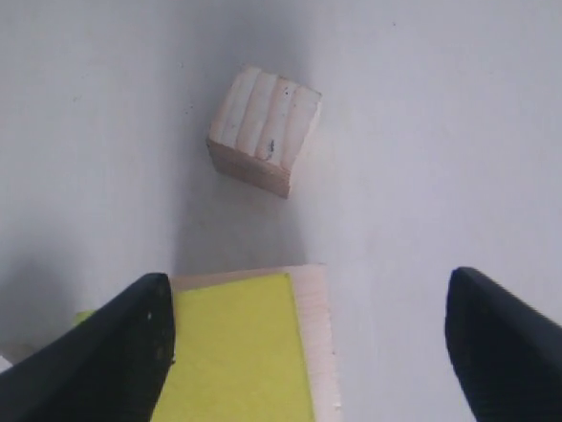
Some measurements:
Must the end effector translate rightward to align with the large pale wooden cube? nope
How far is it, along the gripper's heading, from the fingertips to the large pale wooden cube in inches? 5.8 inches
